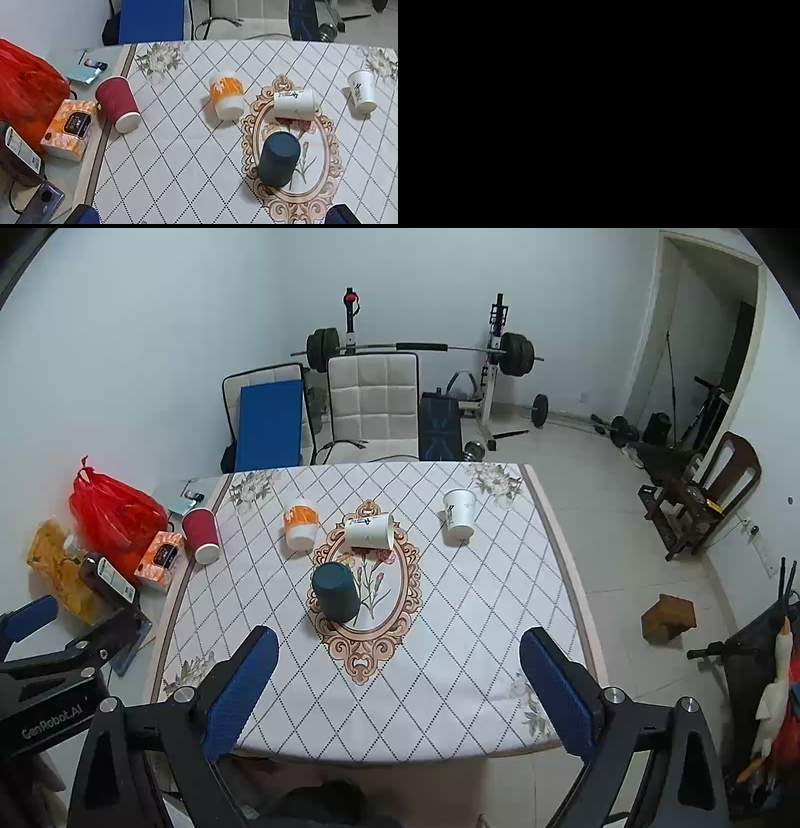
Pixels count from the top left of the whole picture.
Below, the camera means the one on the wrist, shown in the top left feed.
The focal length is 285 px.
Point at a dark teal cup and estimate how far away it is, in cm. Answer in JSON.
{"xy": [279, 157], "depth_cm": 46.0}
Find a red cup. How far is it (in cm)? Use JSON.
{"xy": [118, 105], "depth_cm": 59.5}
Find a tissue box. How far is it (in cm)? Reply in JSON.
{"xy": [69, 129], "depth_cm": 57.9}
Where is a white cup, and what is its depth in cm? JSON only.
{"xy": [294, 105], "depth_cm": 58.1}
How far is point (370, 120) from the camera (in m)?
0.612
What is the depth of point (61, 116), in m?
0.602
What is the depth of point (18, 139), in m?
0.488
